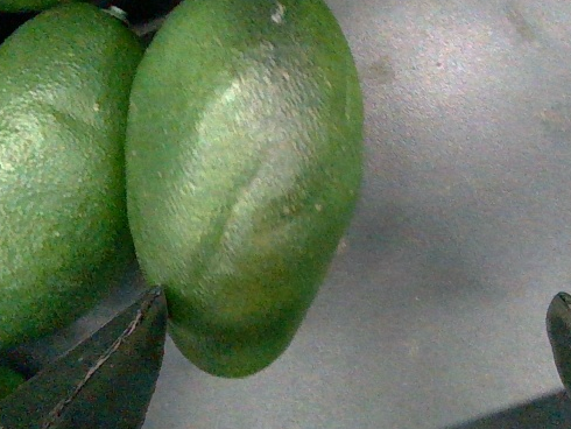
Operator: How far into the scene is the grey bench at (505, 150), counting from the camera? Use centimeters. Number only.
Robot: 14.0
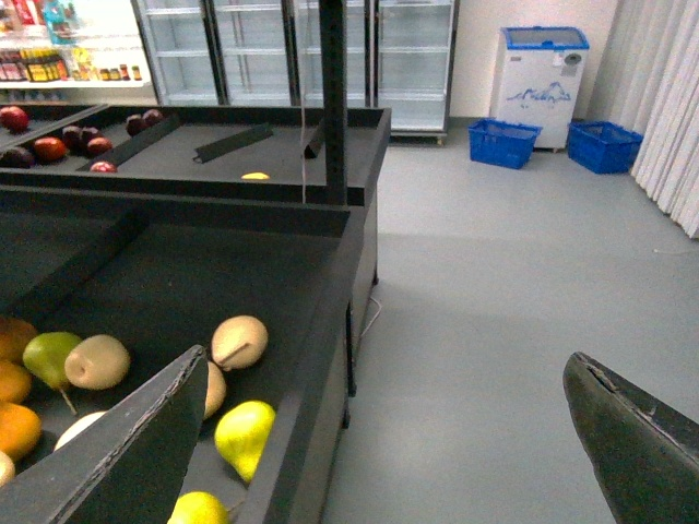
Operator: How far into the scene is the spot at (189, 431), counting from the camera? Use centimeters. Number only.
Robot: 8.9
